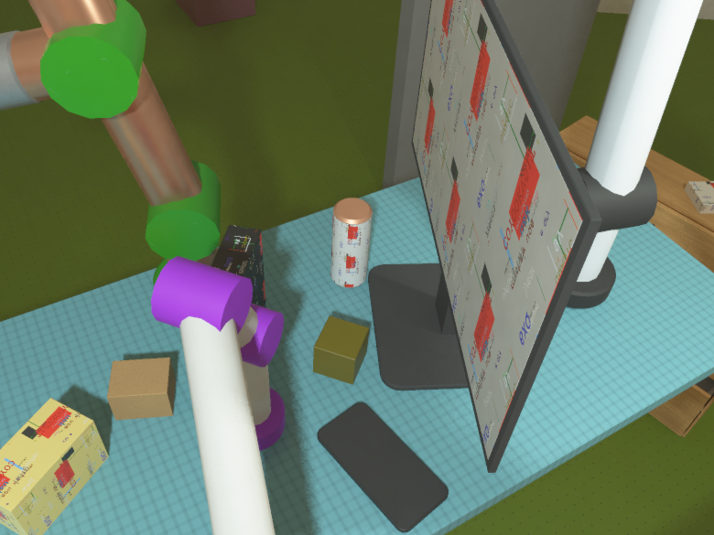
Straight-line distance, the phone at pixel [383, 466] to the can at pixel [351, 241]: 0.300 m.
Of the point at [114, 172] and the can at pixel [351, 241], the lower depth value goes to the can at pixel [351, 241].
Comparing how far the point at [45, 341] and the box at pixel [43, 469] are from the camera, the farther is the point at [45, 341].
The distance from the camera to the phone at pixel [383, 466] is 0.793 m.
The camera is separated from the point at [133, 221] by 2.329 m.
The z-distance from the camera to the cube at pixel [340, 349] is 0.848 m.
Looking through the camera, the point at [83, 128] is about 2.683 m away.
As the crow flies, the cube at pixel [340, 349] to the point at [45, 341] is 0.397 m.
